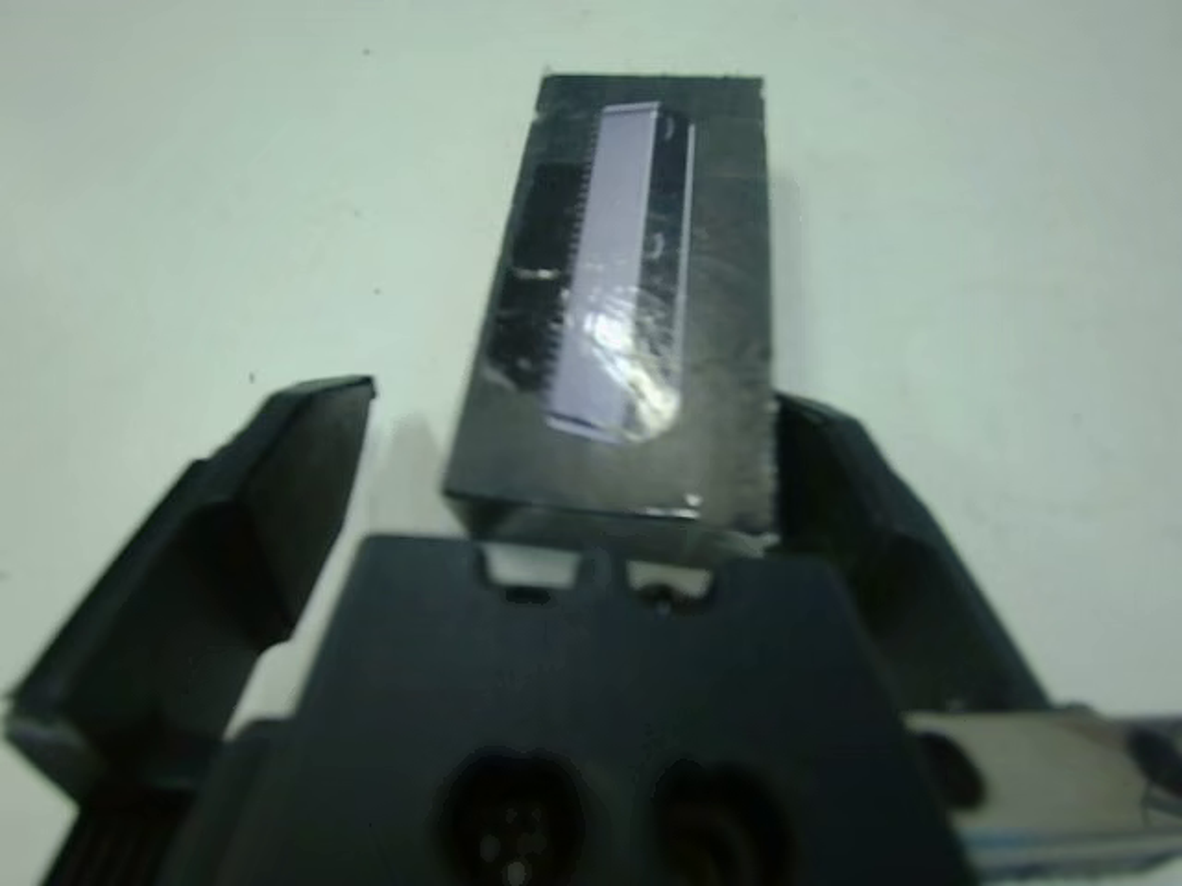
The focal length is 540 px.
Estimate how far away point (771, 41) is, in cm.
17.2
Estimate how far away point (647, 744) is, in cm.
4.2
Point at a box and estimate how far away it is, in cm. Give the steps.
Location: (617, 429)
Endpoints: (487, 318), (769, 322)
Apparent span = √((769 - 487)² + (322 - 318)²) = 282 px
True span ≈ 4.9 cm
Distance = focal length × true span / apparent span = 540 × 4.9 / 282 = 9.4 cm
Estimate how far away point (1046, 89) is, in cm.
15.4
